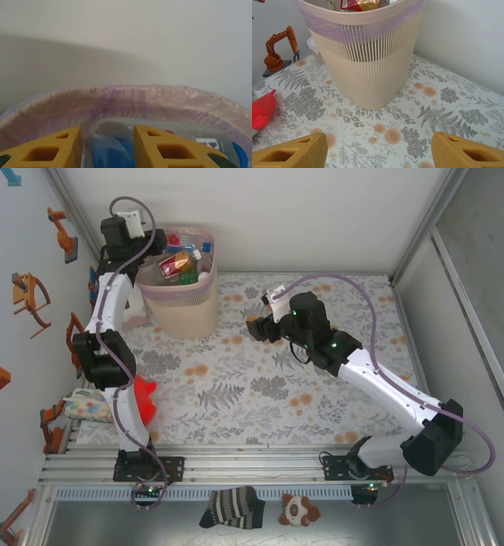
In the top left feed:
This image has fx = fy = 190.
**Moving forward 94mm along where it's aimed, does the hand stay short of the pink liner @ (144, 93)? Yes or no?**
no

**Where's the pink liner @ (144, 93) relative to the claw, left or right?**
The side of the gripper that the pink liner @ (144, 93) is on is the right.

